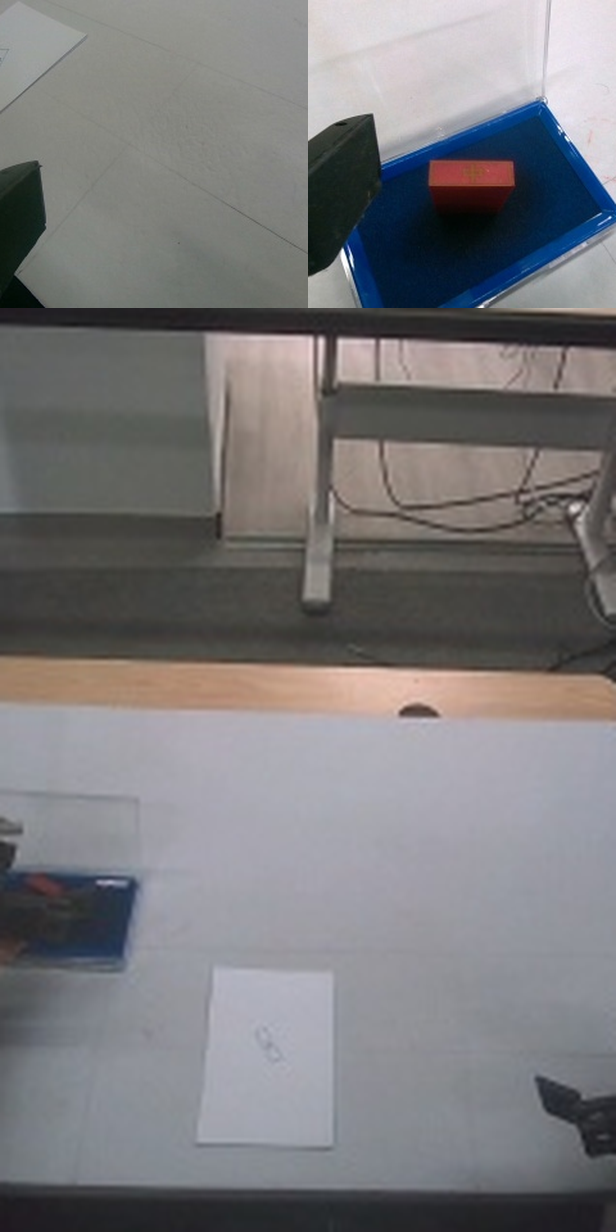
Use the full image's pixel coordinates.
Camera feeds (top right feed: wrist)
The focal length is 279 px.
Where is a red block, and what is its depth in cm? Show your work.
Location: (471, 185)
Edges: (429, 186), (515, 186)
Apparent size = 515 − 429 = 86 px
Real size ≈ 3.2 cm
Distance from the camera = focal length × real size ÷ apparent size = 279 × 3.2 ÷ 86 = 10.4 cm
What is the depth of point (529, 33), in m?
0.220
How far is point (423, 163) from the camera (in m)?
0.150
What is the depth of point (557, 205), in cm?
14.6
